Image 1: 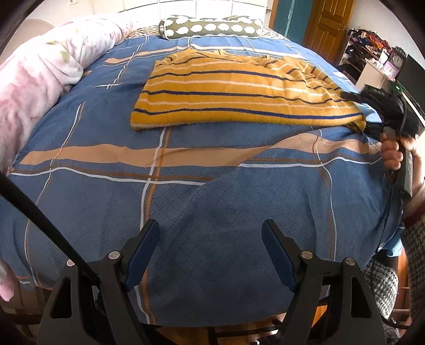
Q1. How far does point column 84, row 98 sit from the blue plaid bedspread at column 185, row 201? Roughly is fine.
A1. Around 30 centimeters.

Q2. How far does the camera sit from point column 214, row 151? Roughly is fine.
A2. About 18 centimeters.

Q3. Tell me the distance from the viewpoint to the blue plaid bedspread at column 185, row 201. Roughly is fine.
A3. 15 centimeters.

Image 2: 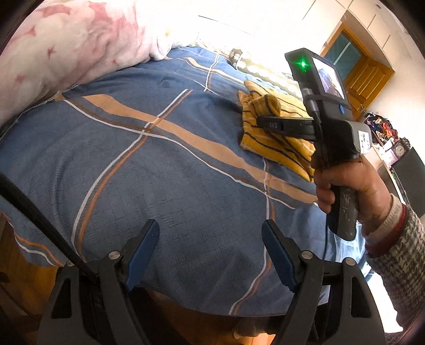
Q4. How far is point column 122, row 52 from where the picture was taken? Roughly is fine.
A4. I'd estimate 21 centimeters.

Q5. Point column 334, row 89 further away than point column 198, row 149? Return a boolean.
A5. False

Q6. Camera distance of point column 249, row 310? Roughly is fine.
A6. It's roughly 14 centimeters from the lens.

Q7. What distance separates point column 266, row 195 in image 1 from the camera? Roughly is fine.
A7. 15 centimeters or so.

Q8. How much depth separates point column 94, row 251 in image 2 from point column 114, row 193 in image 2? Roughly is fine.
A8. I'd say 3 centimeters.

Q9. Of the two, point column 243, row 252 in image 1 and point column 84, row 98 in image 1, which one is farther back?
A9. Point column 84, row 98 in image 1 is the more distant one.

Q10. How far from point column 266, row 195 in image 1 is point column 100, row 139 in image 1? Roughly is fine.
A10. Around 22 centimeters.

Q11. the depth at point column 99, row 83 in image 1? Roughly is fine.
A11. It's about 27 centimeters away.

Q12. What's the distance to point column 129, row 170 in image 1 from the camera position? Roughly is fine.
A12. That's 16 centimeters.

